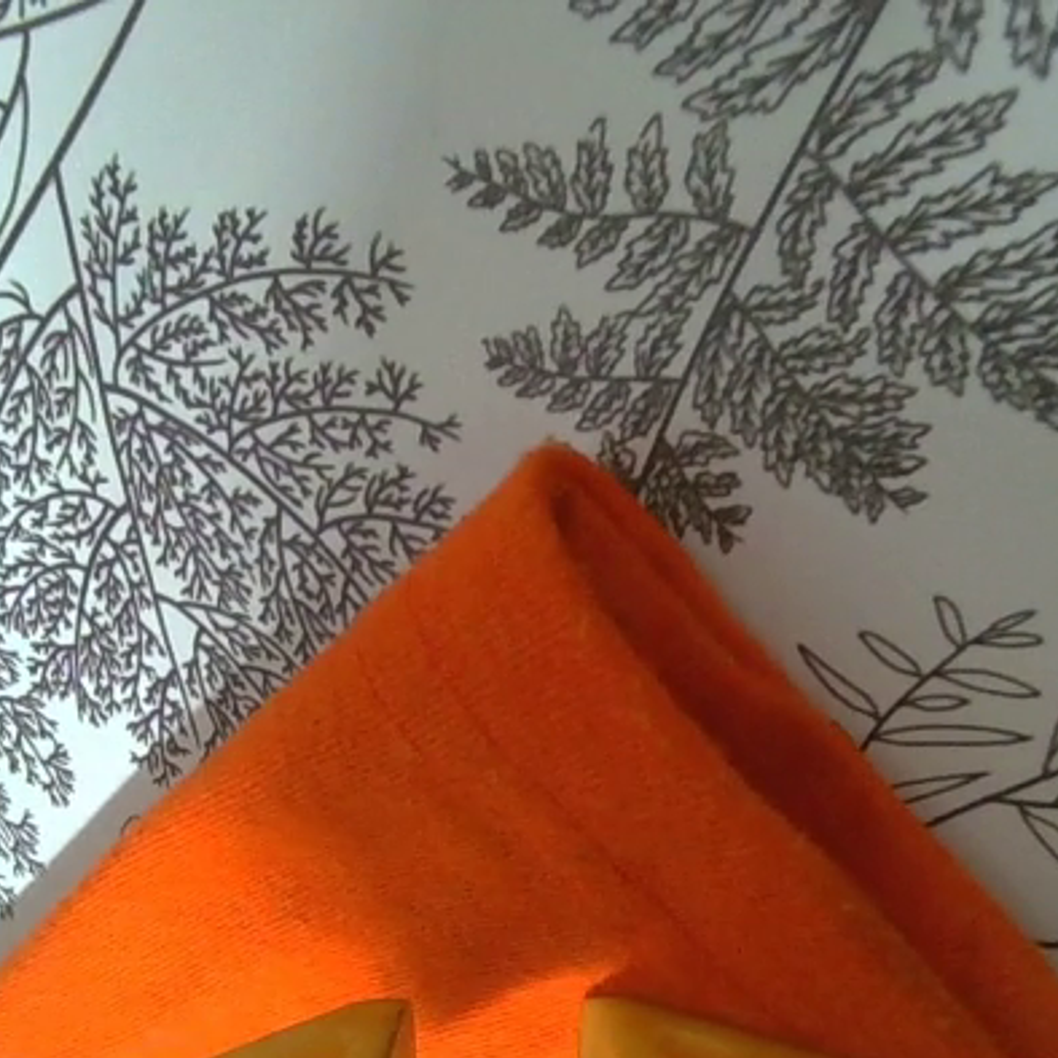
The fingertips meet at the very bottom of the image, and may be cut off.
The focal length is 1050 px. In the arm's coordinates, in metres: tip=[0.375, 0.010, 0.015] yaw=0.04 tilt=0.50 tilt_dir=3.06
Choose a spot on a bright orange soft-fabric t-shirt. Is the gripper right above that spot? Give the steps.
Bright orange soft-fabric t-shirt: at (543, 790)
Where the gripper would land: (507, 1043)
Gap right in the picture ≈ 0.003 m
Gap up in the picture ≈ 0.027 m
Picture right, in the arm's axes = (cos(yaw), sin(yaw)) = (cos(0.04), sin(0.04)) = (0.999, 0.040)
Picture up, in the arm's axes = (-sin(yaw), cos(yaw)) = (-0.040, 0.999)
Move = gap right · picture right + gap up · picture up = 0.003 · (0.999, 0.040) + 0.027 · (-0.040, 0.999) = (0.002, 0.027) m
Target = tip + move = (0.375, 0.010) + (0.002, 0.027) = (0.377, 0.037) m
Distance to move = √(0.002² + 0.027²) = 0.027 m
Lined up (within 0.02 m)? 0.027 ≥ 0.02, so no
